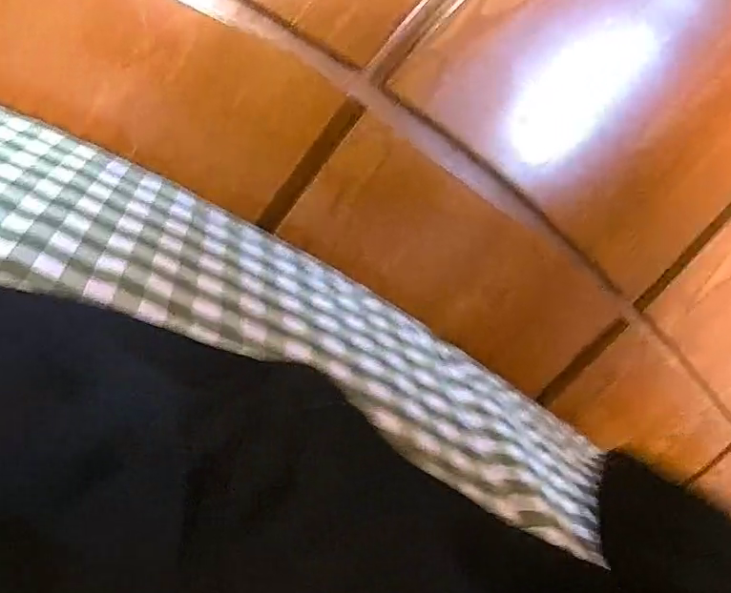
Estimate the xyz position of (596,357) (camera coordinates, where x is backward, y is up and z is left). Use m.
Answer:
(-0.675, -0.064, -0.280)

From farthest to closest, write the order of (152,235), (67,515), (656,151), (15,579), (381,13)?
(656,151) → (381,13) → (152,235) → (67,515) → (15,579)

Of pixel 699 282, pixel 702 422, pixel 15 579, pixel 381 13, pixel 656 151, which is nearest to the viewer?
pixel 15 579

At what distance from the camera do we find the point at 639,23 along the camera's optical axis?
1.564 feet

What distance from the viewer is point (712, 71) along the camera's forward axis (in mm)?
507

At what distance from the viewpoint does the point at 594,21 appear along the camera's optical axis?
0.473 metres

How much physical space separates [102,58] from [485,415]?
16.76 inches

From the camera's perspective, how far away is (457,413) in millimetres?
417

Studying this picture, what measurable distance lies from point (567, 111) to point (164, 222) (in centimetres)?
37.0

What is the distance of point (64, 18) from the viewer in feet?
1.286

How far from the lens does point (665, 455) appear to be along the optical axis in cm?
79.9

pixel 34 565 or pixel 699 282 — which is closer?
pixel 34 565

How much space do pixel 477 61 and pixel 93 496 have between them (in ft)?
1.492

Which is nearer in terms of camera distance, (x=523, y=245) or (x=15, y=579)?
(x=15, y=579)

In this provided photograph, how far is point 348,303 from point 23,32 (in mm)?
355

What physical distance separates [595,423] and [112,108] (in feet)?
2.208

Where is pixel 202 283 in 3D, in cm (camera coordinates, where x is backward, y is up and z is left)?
(-33.0, 1.0, 9.2)

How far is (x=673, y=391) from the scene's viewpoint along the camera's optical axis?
0.728 meters

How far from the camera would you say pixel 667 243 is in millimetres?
608

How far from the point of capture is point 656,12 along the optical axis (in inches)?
18.58

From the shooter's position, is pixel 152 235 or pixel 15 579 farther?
pixel 152 235

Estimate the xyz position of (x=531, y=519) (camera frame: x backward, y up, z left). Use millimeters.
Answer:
(-364, -145, -113)

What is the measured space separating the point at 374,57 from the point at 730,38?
0.374 metres
